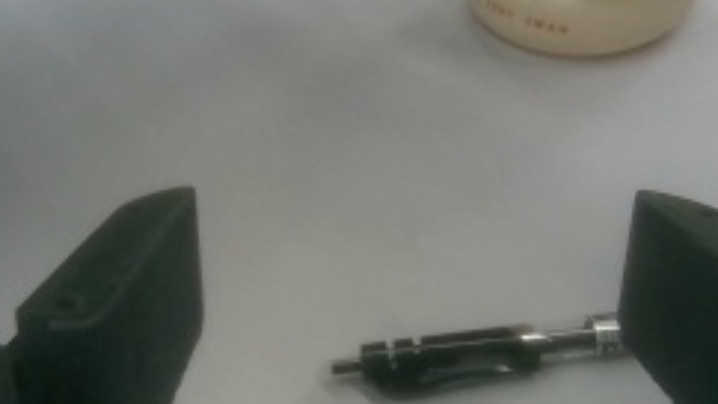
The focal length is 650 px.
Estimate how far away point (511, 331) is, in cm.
18.4
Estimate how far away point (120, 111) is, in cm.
28.5
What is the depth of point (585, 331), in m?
0.18
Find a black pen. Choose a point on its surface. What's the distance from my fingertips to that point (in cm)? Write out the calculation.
Where the fingertips would meet: at (402, 222), depth ≈ 11.2 cm
Black pen: at (407, 366), depth ≈ 18.2 cm
Ahead = object depth - fingertip depth = 18.2 - 11.2 = 7.0 cm
Right of the fingertips ≈ 0.7 cm
Down from the fingertips ≈ 4.5 cm
Distance = sqrt(ahead^2 + right^2 + down^2) = sqrt(7.0^2 + 0.7^2 + 4.5^2) = 8.4 cm
